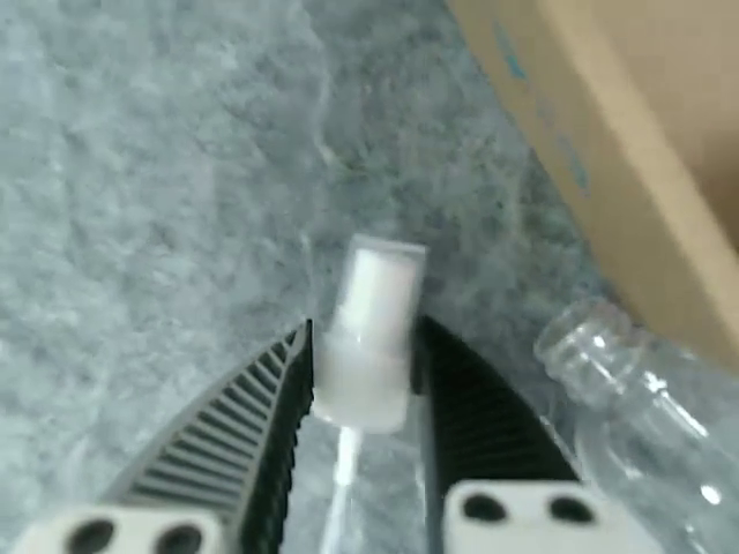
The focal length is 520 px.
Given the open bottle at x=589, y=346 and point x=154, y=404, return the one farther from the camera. Point x=154, y=404.
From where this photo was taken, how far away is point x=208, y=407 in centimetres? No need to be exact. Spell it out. Ten centimetres.
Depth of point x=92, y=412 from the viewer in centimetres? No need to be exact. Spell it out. Fourteen centimetres.
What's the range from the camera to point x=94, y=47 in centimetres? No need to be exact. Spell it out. Thirteen centimetres.
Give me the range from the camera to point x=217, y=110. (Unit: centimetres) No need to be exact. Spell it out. Thirteen centimetres.
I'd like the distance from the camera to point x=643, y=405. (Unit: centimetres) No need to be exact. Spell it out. Twelve centimetres.
